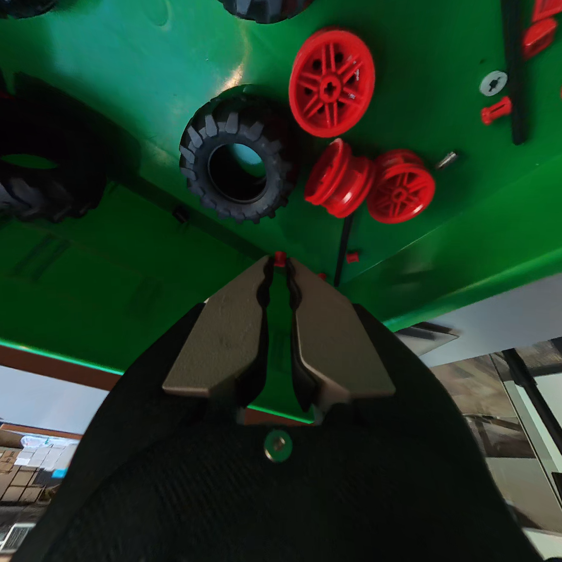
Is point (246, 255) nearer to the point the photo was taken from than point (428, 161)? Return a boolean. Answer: false
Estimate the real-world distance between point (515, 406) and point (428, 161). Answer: 260.4 centimetres
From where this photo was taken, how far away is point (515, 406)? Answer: 179.8 centimetres
